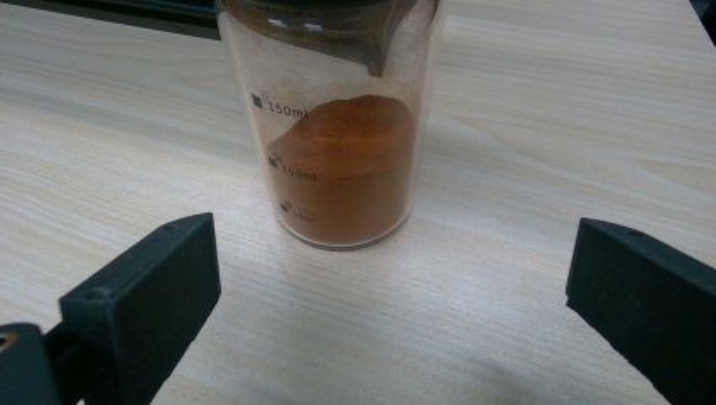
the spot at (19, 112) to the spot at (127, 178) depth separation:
3.5 centimetres
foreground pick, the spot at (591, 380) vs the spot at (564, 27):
The spot at (591, 380)
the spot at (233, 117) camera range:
22.7 centimetres
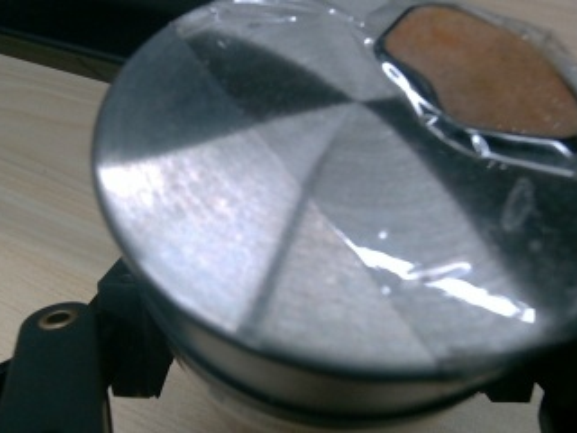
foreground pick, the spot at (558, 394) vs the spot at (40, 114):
The spot at (558, 394)
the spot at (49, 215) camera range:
19.6 centimetres
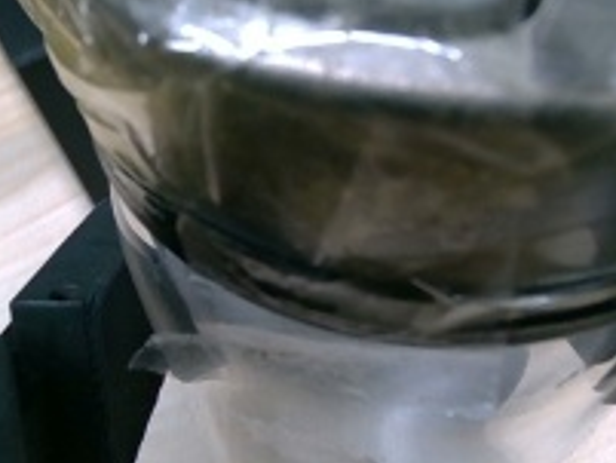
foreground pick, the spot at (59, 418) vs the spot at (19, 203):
The spot at (59, 418)
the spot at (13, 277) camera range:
26.1 centimetres
